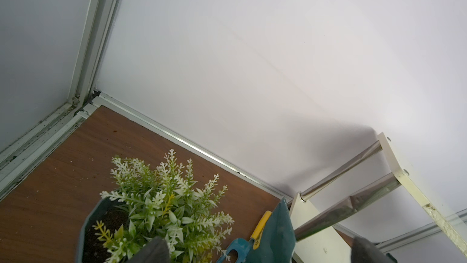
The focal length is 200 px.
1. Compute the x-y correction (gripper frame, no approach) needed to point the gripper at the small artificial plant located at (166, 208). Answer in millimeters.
Left 93 millimeters / down 83 millimeters.
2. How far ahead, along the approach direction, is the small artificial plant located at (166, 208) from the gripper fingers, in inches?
3.5 inches.
